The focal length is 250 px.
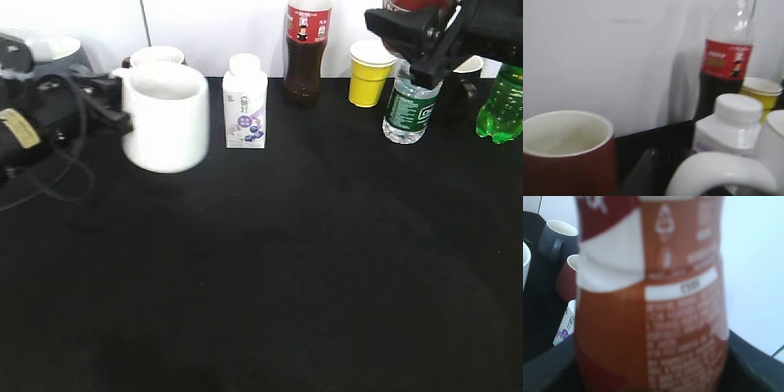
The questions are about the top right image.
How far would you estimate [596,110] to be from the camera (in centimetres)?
34.0

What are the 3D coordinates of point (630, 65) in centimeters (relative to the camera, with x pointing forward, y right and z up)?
(34.8, -3.2, 4.4)

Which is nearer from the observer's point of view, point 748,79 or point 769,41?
point 748,79

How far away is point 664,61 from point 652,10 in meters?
0.076

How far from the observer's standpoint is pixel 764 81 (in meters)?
0.453

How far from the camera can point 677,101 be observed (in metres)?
0.424

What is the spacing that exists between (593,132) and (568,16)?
132 millimetres

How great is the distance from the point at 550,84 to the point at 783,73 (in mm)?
539

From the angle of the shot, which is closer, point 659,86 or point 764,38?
point 659,86

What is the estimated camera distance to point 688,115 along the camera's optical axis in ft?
1.483

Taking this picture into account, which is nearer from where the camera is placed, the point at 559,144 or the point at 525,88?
the point at 559,144

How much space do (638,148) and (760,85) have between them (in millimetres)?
249

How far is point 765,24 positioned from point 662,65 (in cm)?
26.7

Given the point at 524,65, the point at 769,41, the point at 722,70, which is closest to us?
the point at 524,65

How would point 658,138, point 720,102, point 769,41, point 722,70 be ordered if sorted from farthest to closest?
point 769,41
point 658,138
point 722,70
point 720,102

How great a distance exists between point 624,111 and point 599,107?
4.0cm

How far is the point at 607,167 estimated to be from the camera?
20.8cm

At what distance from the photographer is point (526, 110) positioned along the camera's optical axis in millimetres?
287

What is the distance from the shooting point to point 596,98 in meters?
0.334

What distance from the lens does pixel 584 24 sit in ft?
0.967

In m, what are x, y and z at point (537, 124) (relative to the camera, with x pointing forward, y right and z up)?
(0.229, -0.102, -0.023)

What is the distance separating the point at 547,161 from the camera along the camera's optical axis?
0.183 metres

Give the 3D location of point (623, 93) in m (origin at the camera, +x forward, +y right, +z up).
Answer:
(0.355, -0.042, 0.007)
